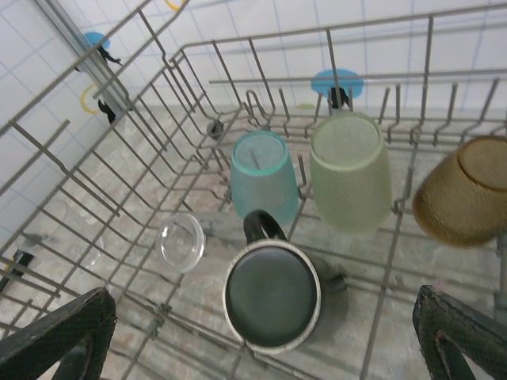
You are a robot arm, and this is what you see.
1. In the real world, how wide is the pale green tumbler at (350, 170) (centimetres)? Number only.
6.5
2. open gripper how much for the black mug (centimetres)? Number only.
7.6
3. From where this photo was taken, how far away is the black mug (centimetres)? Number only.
22.6
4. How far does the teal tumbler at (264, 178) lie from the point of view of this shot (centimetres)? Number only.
28.6
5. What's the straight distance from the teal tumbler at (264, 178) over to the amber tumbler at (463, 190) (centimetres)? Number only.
15.6
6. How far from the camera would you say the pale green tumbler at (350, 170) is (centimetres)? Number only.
23.7
